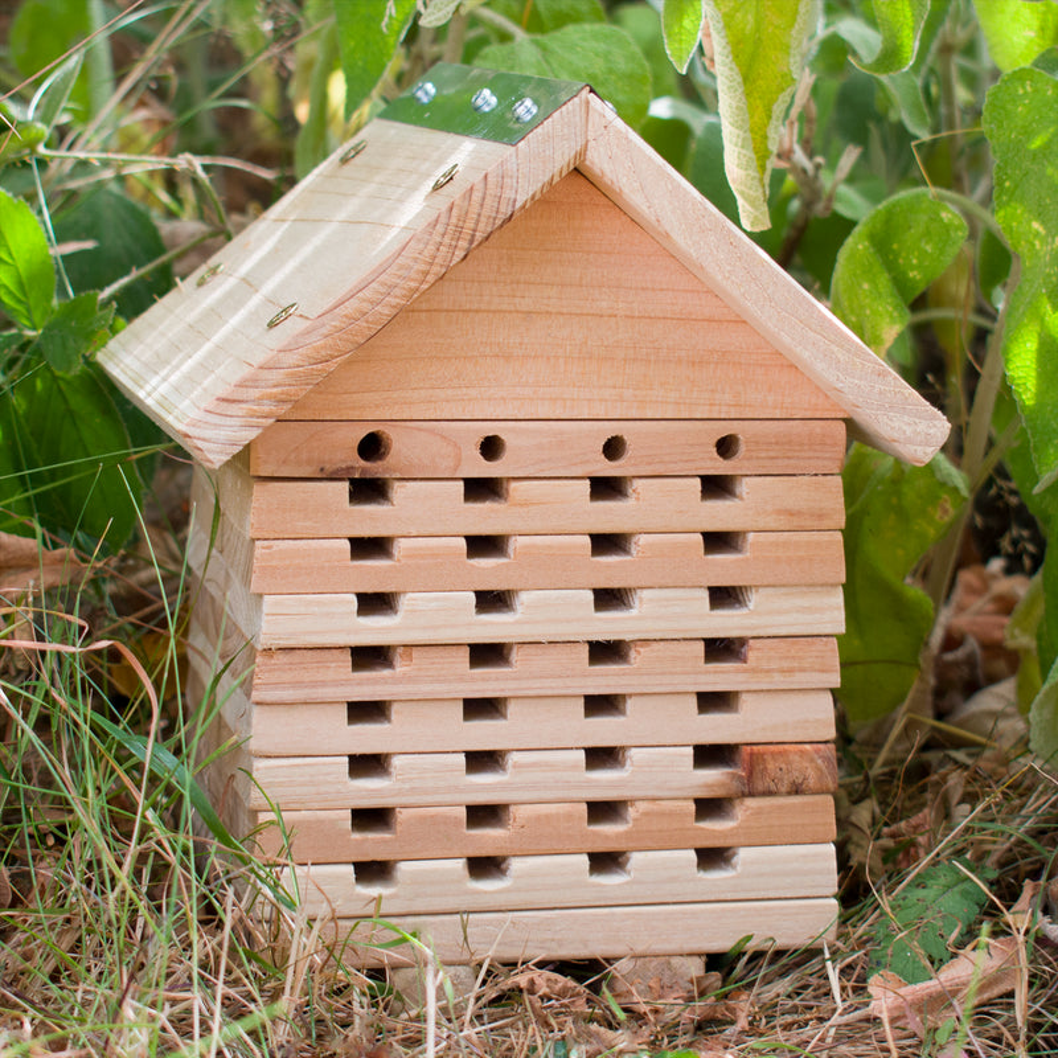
the wooden front panel at (552, 446) camera range	56.9 cm
point (318, 868) camera range	57.6 cm
range the wooden front panel at (552, 446) to the green metal roof cap at (479, 102)	10.2 cm
